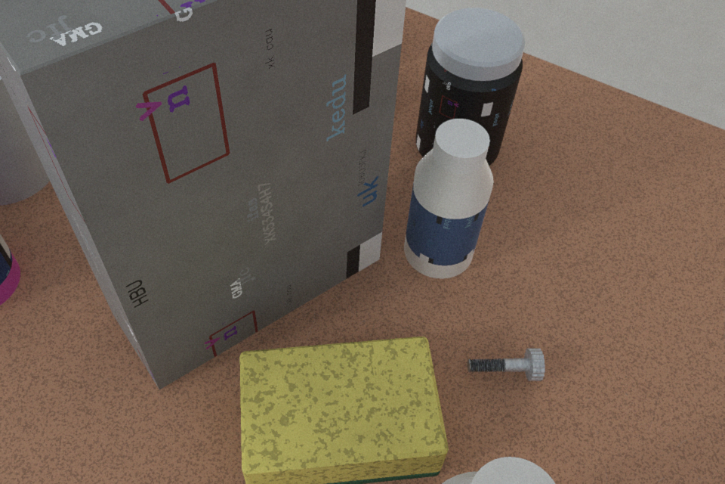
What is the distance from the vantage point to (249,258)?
1.244ft

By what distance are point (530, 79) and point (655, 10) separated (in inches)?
69.07

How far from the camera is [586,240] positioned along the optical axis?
493mm

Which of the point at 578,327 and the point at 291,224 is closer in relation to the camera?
the point at 291,224

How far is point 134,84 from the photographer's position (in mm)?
257

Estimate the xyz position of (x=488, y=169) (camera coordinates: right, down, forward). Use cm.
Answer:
(7.3, -4.2, 41.8)

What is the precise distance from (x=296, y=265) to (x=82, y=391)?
14.2cm

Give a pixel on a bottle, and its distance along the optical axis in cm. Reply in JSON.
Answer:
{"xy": [448, 200], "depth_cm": 40.9}

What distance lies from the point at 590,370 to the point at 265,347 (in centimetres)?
19.7

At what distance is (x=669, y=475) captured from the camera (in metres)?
0.399

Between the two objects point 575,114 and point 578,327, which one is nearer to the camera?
point 578,327

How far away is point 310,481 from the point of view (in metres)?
0.375

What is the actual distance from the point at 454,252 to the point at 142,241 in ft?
0.659

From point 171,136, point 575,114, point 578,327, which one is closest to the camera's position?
point 171,136

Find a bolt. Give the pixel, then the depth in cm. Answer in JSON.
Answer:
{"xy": [525, 364], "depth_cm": 42.1}

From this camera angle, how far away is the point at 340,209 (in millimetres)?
403

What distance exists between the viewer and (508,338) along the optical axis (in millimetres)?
446

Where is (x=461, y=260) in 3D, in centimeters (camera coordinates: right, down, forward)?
(6.3, 1.2, 45.8)

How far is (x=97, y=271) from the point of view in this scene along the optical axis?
375mm
